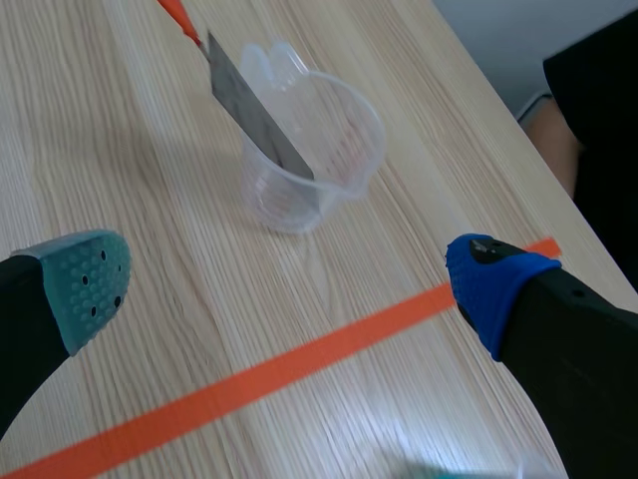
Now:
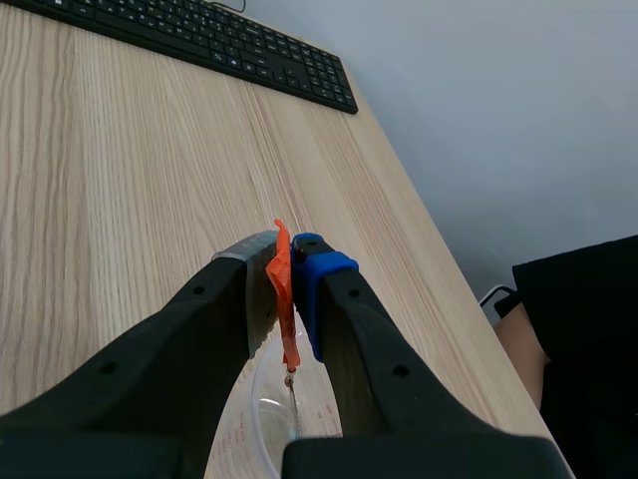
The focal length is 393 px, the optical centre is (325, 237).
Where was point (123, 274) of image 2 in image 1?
[156, 86]
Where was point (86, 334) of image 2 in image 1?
[139, 126]
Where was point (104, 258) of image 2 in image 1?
[139, 76]
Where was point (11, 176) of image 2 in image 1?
[53, 22]
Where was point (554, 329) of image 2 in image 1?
[585, 112]
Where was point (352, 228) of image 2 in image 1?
[355, 35]
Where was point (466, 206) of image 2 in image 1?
[497, 13]
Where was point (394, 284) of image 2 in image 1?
[401, 80]
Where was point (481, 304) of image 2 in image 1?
[520, 115]
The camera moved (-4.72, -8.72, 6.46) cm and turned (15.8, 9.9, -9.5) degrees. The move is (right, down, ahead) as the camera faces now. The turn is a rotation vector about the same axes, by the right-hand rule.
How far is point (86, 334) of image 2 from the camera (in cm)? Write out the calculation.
In image 1: (139, 126)
Lens distortion: small
With the camera's turn undone = (139, 126) rotated by (-15.8, -9.9, 9.5) degrees = (74, 196)
Parallax in y = 196 - 334 = -138 px
Pixels from centre = 196 - 237 = -41 px
Depth = (focal length × move down - pixels from centre × move ahead) / parallax = (393 × (-8.72) - (-41) × 6.46) / (-138) = (-3426.96 - (-264.86)) / (-138) = -3162.1 / (-138) = 22.9 cm
